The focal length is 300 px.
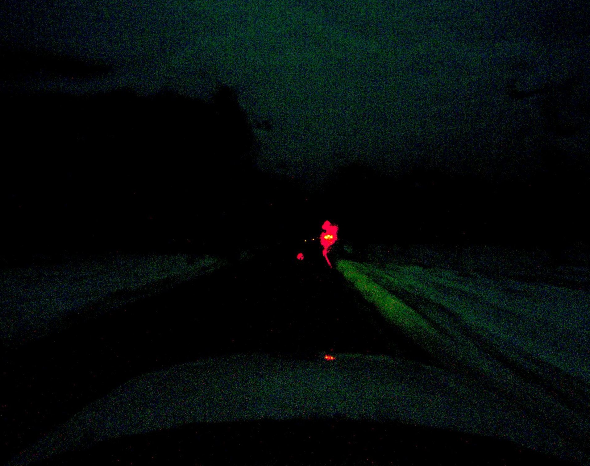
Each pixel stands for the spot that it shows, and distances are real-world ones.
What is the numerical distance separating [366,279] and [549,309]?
495 cm

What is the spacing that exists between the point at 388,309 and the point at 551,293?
717 centimetres

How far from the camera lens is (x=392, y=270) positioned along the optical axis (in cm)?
1505

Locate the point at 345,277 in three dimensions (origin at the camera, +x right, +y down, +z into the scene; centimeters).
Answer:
(198, 172, 1152)

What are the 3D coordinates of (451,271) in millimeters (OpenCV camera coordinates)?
(7767, 1911, 14862)

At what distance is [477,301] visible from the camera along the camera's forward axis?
8.78 m

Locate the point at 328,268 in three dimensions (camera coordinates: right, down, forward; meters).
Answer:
(1.65, 1.72, 14.39)

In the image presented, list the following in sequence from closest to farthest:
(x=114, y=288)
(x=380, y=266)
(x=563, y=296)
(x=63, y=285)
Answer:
1. (x=563, y=296)
2. (x=114, y=288)
3. (x=63, y=285)
4. (x=380, y=266)

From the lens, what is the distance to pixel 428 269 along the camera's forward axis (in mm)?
15684

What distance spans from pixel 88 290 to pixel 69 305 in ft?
10.5

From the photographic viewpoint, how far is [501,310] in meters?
7.68

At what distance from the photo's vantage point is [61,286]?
46.3 ft

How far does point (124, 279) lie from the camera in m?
16.3

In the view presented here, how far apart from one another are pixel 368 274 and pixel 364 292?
12.8 feet

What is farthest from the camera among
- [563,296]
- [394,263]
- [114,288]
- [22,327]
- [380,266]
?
[394,263]

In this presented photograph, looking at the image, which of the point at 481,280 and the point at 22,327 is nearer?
the point at 22,327

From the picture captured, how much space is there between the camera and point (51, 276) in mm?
17435

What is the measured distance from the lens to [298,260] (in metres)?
19.5

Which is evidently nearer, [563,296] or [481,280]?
[563,296]

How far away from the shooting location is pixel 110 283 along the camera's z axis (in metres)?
14.5

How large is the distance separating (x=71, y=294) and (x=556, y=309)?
1671 cm

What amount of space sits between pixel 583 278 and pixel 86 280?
2431 cm

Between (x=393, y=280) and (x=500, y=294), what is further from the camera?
(x=393, y=280)
